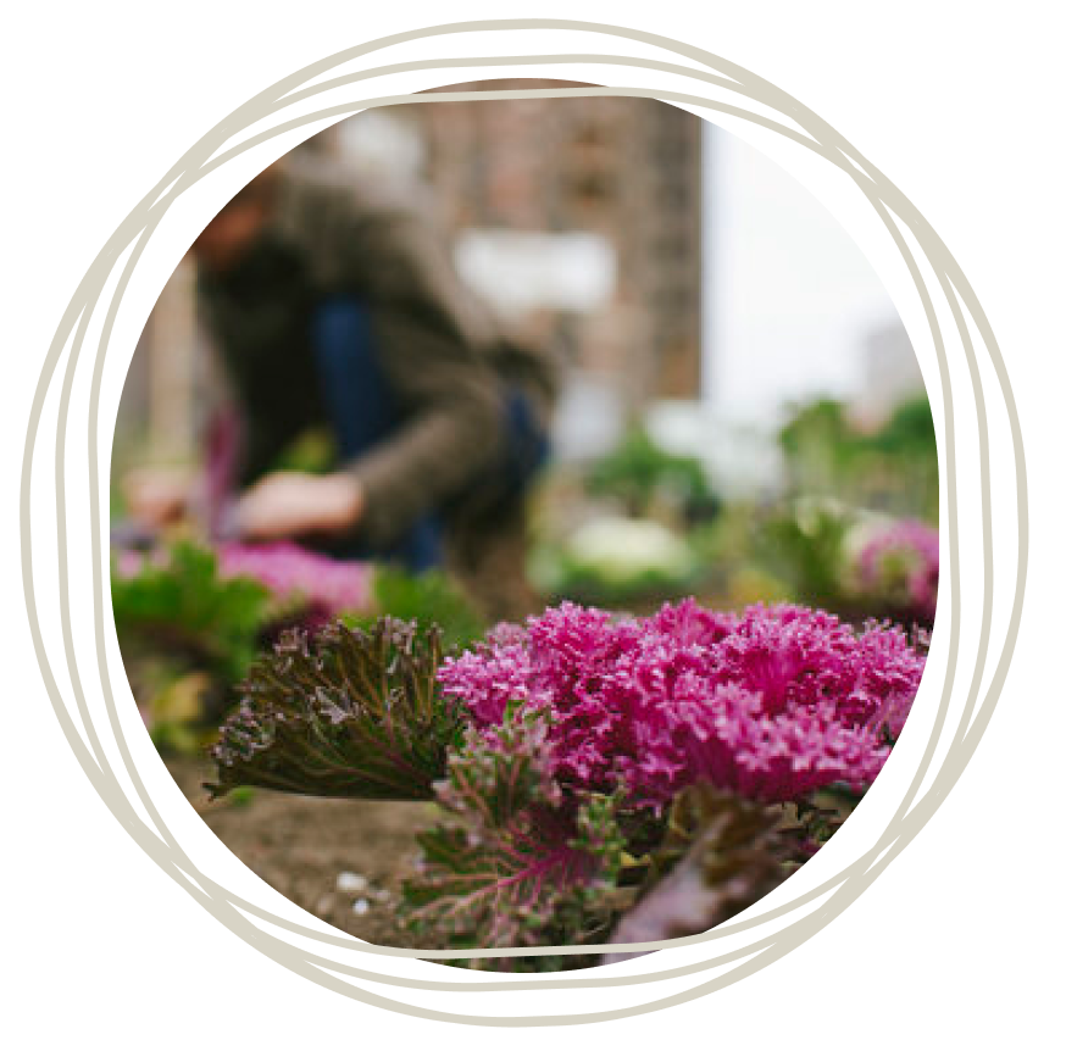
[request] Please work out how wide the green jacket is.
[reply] 1.6ft
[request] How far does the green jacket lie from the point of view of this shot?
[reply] 7.4ft
